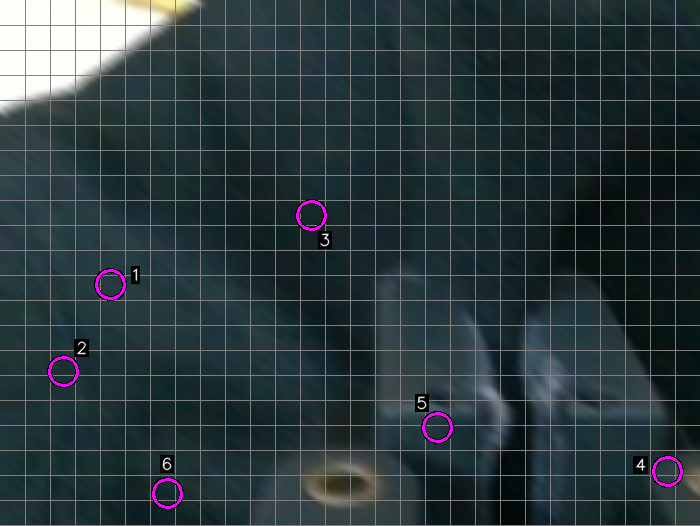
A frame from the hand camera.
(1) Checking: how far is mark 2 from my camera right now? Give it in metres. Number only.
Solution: 0.147
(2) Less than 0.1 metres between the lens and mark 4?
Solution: yep
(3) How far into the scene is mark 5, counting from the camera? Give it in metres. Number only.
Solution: 0.080
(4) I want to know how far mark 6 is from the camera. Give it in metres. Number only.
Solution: 0.135
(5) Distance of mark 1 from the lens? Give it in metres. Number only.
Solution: 0.150
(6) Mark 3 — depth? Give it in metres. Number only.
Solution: 0.151
